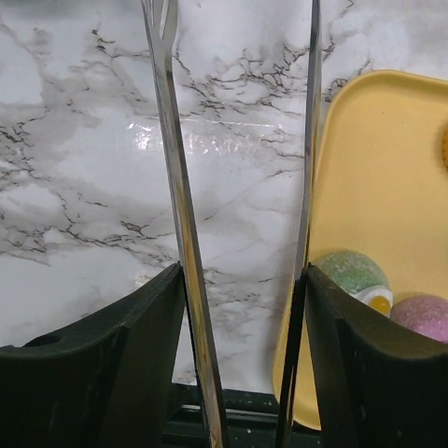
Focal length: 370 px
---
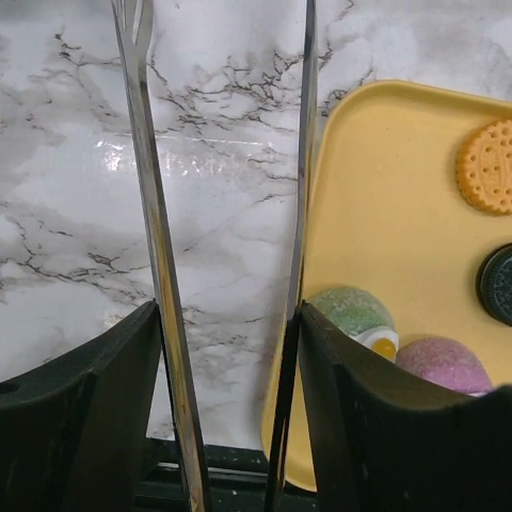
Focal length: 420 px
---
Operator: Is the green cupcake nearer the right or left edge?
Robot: right
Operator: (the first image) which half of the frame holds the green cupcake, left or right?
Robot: right
